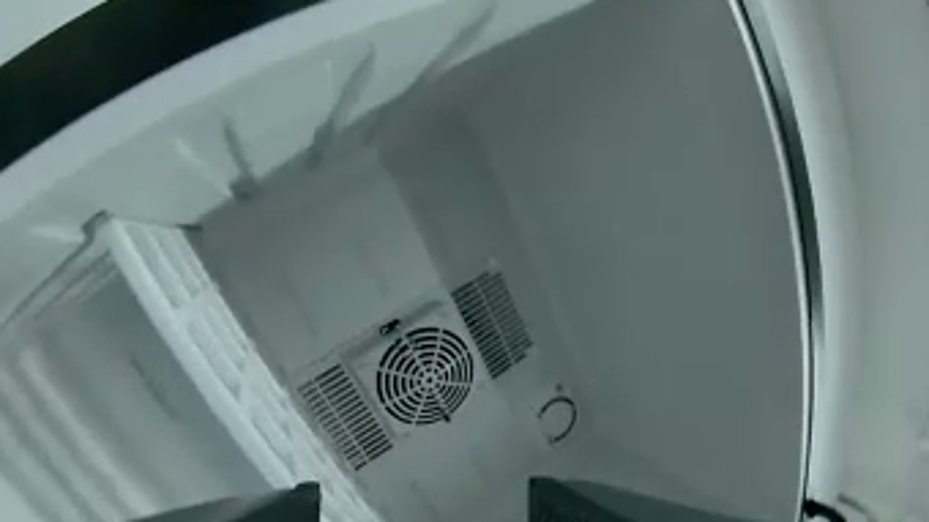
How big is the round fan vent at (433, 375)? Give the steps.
Real size ≈ 8.3 cm
Opposite edges: (375, 375), (474, 375)
Apparent size = 474 − 375 = 99 px
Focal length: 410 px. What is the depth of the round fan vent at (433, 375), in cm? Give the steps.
Distance = focal length × real size ÷ apparent size = 410 × 8.3 ÷ 99 = 34.4 cm
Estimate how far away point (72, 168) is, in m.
0.068
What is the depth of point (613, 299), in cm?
29.1
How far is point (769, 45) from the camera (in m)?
0.135
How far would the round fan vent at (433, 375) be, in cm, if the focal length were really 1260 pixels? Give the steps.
Distance = focal length × real size ÷ apparent size = 1260 × 8.3 ÷ 99 = 105.6 cm
